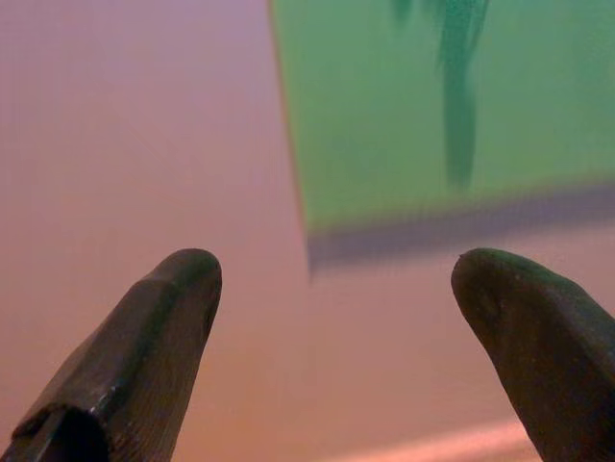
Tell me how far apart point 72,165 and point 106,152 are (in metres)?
0.024

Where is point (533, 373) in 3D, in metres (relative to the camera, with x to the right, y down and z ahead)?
(0.042, 0.027, 0.073)

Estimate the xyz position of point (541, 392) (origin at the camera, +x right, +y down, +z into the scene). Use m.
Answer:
(0.042, 0.030, 0.072)

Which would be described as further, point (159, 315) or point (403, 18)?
point (403, 18)

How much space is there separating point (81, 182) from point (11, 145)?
0.137ft

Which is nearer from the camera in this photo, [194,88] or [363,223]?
[194,88]

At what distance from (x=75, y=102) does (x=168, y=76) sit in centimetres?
5.7

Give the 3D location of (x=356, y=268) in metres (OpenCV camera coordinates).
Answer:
(0.037, 0.030, 0.315)

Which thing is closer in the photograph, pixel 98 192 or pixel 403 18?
pixel 403 18

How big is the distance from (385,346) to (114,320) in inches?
13.55

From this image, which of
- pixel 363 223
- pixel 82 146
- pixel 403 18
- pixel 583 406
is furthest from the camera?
pixel 363 223

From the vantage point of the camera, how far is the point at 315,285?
0.321 metres

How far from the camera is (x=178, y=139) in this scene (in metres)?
0.244

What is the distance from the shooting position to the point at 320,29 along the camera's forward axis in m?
0.209

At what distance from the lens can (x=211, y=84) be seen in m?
0.228

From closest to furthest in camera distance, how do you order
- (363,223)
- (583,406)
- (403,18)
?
(583,406), (403,18), (363,223)

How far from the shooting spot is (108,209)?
265mm

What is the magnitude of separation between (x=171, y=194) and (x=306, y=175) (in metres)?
0.092

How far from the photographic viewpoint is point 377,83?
0.228 meters

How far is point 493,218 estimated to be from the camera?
30.5 cm

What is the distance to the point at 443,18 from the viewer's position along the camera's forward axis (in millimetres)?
213

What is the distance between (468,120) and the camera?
0.813 ft

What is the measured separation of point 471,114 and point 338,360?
254 millimetres
